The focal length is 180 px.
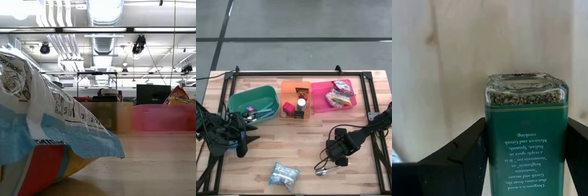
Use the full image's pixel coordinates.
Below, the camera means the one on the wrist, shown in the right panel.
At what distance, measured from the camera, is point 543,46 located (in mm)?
117

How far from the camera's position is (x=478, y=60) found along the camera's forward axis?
0.122 meters

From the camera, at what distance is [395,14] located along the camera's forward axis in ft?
0.381

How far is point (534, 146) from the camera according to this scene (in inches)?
3.38

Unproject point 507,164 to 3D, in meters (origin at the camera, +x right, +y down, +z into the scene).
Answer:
(0.009, 0.033, 0.088)

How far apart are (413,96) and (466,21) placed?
0.063 m

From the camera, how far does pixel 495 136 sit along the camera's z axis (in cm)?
8.6

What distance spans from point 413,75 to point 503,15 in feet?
0.236

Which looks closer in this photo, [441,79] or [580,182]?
[580,182]

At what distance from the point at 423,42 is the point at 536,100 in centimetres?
8.4

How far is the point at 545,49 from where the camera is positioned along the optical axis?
4.63 inches

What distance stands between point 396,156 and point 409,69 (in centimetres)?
6.7

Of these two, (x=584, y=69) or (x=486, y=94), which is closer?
(x=486, y=94)

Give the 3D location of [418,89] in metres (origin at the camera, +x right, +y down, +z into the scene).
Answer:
(-0.049, -0.006, 0.129)

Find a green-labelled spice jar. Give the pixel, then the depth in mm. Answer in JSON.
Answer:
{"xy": [526, 130], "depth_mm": 84}

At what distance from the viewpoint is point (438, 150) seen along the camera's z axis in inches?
2.71

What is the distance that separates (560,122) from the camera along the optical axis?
8.3 cm
